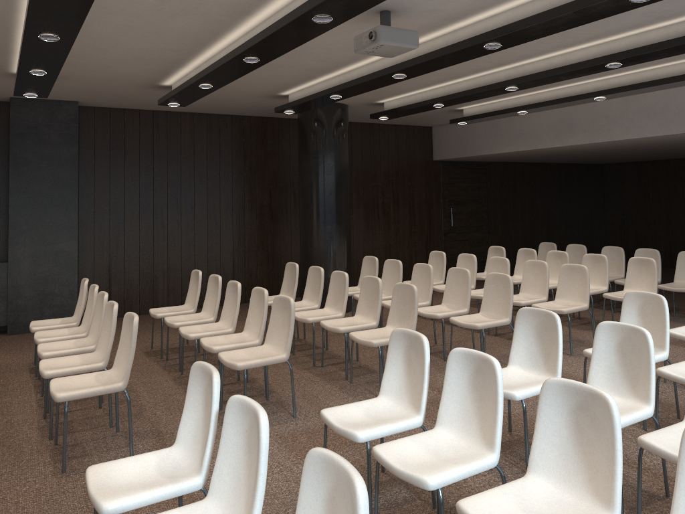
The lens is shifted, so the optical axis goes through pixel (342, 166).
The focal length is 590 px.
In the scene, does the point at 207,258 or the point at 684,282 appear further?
the point at 207,258

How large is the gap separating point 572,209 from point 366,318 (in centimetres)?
976

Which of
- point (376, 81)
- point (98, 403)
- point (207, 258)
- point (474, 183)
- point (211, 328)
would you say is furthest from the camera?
point (474, 183)

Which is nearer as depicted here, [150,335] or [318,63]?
[318,63]

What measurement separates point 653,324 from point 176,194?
6965 millimetres

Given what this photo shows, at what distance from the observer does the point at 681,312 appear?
8.25 metres

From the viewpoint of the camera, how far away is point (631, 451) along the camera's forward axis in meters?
3.83

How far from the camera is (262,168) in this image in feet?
33.1

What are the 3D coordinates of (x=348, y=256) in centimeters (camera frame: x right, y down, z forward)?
(10, 137, 888)

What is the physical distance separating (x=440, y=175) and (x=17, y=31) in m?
8.68

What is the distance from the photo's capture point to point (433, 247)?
467 inches

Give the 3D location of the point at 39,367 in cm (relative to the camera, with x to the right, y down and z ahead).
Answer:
(-229, 153, 444)

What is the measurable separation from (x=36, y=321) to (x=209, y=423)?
443 cm

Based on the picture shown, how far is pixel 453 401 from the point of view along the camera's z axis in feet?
10.0

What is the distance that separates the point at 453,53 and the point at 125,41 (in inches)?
116

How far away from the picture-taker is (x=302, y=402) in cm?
489

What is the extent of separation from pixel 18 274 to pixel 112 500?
20.9 feet

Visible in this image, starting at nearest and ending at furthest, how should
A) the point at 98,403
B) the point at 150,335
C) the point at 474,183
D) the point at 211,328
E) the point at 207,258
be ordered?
the point at 98,403
the point at 211,328
the point at 150,335
the point at 207,258
the point at 474,183

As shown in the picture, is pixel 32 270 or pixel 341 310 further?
pixel 32 270

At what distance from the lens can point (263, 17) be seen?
4.71 metres

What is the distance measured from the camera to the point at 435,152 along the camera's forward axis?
470 inches

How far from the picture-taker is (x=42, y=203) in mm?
7979

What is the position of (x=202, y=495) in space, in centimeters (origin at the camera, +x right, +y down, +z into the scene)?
(-81, 189, 337)
